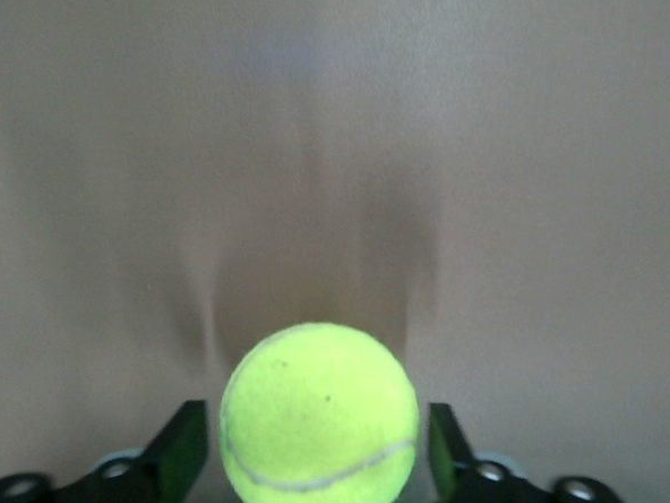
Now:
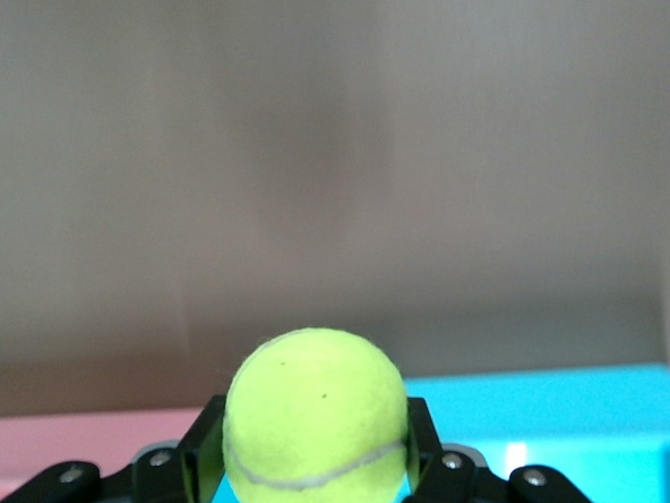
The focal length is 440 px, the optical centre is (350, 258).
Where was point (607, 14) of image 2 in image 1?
out of view
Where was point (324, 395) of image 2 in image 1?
moved
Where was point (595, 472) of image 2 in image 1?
out of view
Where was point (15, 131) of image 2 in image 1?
out of view
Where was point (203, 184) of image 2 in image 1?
[74, 224]
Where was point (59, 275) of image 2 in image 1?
out of view
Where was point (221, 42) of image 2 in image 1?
out of view
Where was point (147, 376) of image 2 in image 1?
out of view
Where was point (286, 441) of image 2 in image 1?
moved
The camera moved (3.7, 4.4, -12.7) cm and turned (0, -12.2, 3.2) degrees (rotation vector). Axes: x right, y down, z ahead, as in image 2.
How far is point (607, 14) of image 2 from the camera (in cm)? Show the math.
Same point in image 1: out of view, so can't triangulate
Depth: about 25.4 cm
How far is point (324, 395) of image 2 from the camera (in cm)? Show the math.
Same point in image 1: it moved, so can't triangulate
Depth: about 12.7 cm
